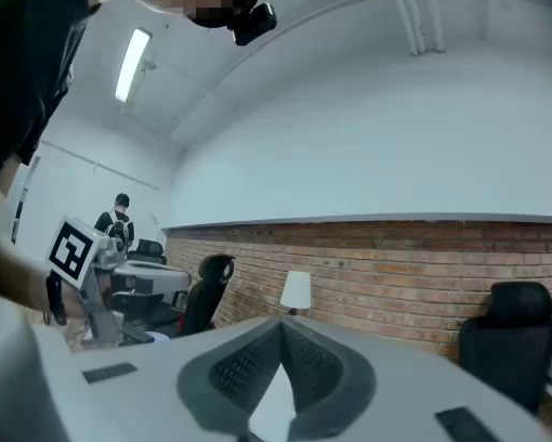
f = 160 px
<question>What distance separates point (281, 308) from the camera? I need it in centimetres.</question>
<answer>92.6 cm</answer>
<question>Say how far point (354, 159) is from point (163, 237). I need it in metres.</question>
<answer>3.269 m</answer>
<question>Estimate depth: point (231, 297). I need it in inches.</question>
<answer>48.4 in</answer>
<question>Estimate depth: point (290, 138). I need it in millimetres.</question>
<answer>1172 mm</answer>
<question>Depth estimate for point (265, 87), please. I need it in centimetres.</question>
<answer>184.3 cm</answer>
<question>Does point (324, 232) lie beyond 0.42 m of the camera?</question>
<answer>yes</answer>
